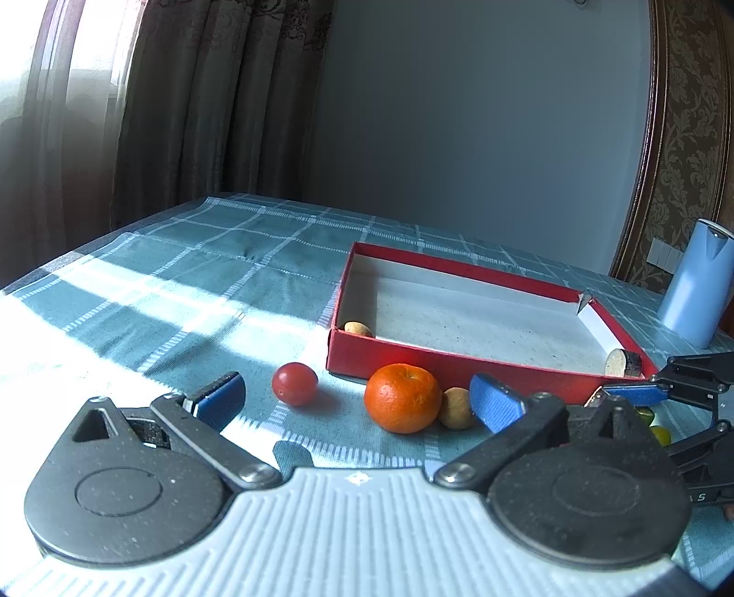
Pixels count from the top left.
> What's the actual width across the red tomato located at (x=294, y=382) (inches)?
Close to 1.0 inches.
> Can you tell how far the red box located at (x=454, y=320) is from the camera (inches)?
Somewhere near 12.6 inches.
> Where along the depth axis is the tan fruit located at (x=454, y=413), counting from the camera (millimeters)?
Maybe 185 millimeters.
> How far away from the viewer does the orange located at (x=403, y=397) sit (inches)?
Around 6.9 inches.
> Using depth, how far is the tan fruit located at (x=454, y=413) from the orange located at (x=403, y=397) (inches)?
I'd say 1.5 inches.
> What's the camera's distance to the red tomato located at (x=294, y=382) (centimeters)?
Depth: 18.4 centimeters.
